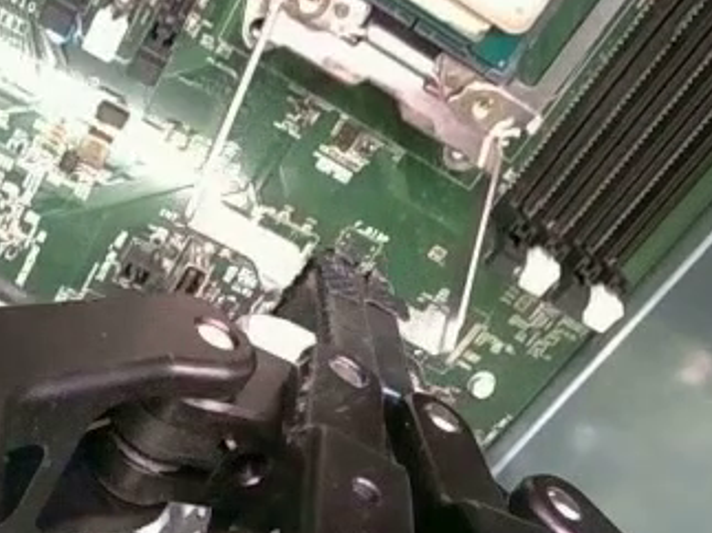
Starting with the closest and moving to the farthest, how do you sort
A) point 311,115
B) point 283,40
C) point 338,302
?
point 338,302 < point 283,40 < point 311,115

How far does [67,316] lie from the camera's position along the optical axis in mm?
98

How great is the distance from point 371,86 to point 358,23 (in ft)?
0.059

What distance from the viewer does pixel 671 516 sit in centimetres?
19.2

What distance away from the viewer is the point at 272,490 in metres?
0.094

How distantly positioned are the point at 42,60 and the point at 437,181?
9.8 centimetres

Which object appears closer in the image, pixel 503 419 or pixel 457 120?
pixel 457 120

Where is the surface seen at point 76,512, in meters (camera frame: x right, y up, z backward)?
(-0.033, -0.028, -0.097)

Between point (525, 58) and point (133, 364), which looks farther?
point (525, 58)

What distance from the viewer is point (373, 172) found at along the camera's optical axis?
0.721ft

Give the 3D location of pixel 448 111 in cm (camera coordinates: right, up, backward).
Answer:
(2.0, 3.4, -20.3)

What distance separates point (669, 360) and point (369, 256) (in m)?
0.078

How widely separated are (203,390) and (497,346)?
0.499ft

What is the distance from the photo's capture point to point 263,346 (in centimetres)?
12.9

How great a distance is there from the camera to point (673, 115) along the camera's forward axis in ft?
0.712

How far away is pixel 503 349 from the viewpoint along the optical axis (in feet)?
0.808

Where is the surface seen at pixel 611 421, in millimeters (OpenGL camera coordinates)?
(65, -40, -226)

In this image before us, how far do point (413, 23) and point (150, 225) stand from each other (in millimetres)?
80

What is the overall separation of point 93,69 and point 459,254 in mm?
101

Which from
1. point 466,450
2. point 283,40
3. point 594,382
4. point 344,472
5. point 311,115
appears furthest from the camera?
point 594,382

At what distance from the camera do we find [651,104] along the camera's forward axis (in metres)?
0.215

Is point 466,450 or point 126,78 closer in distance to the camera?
point 466,450

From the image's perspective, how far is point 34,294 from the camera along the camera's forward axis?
0.216 m
